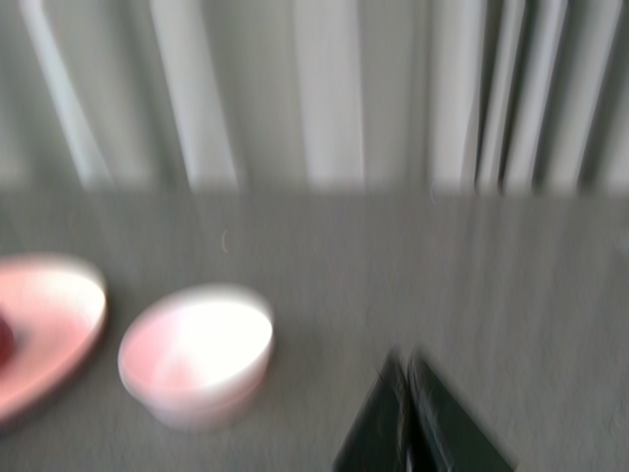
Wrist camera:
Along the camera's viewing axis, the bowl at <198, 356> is 425 mm out.
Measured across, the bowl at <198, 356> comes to 120 mm.
